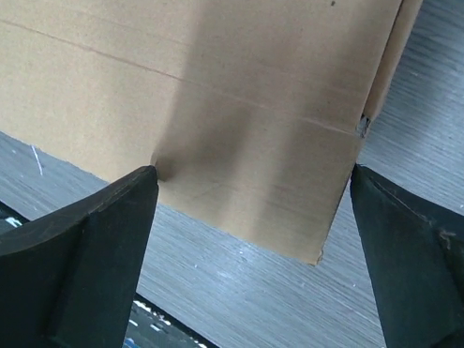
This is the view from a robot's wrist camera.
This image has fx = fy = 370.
So is the cardboard at x=214, y=40 left of the fingers, or right of them?
=> left
Camera-to-cardboard at x=214, y=40 range? Report lengths in inches.
=> 4.7
